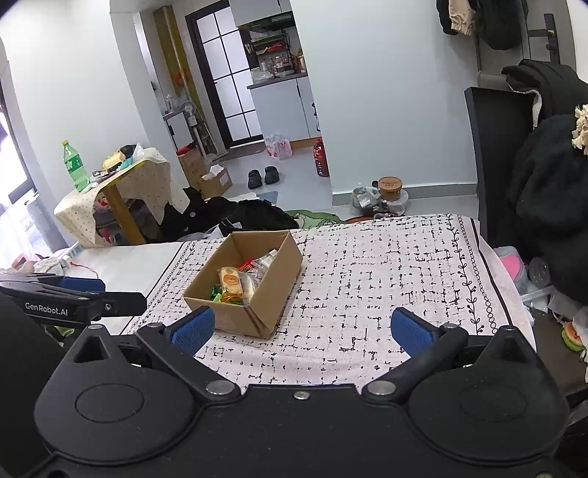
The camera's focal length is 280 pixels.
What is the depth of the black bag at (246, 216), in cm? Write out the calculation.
Physical size ≈ 32.9 cm
Edge pixels: (222, 219), (285, 212)
Size in pixels = √((285 − 222)² + (219 − 212)²) = 63 px
Depth = focal length × physical size / size in pixels = 280 × 32.9 / 63 = 146.2 cm
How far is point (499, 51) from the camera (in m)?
0.717
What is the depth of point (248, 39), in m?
2.371
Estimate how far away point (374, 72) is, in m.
1.125
